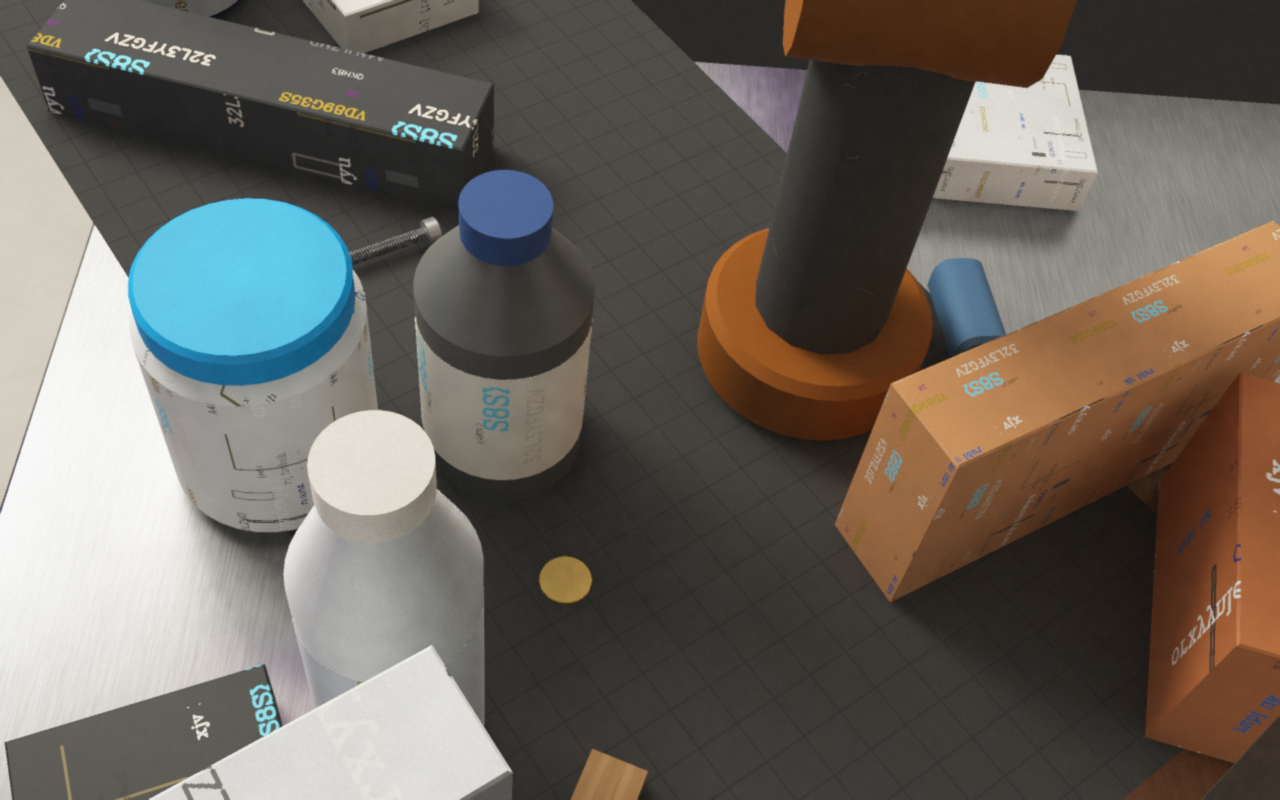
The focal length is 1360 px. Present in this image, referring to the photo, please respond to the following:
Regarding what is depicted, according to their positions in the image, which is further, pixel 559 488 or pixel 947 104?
pixel 559 488

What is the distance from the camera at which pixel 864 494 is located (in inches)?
19.54

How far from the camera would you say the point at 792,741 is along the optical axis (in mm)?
473

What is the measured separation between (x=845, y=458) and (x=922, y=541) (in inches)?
3.11

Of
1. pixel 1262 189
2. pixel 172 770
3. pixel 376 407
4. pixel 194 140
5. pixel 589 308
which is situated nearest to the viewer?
pixel 172 770

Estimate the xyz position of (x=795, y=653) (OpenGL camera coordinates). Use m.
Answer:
(0.056, -0.092, -0.493)

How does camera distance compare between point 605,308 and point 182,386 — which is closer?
point 182,386

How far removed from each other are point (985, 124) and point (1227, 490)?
230mm

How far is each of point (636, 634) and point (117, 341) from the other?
0.792ft

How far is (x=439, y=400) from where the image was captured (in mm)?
482

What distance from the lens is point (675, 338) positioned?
57.4 cm

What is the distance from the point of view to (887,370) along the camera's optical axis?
52.9cm

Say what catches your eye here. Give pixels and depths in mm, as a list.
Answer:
- box [266, 97]: 582 mm
- bottle [503, 341]: 446 mm

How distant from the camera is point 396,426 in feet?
1.092

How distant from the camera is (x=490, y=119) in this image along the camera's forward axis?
2.005 ft

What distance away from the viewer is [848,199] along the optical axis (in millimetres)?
465

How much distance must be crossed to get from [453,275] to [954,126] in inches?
6.76

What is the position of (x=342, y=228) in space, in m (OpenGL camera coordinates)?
(-0.129, 0.075, -0.594)
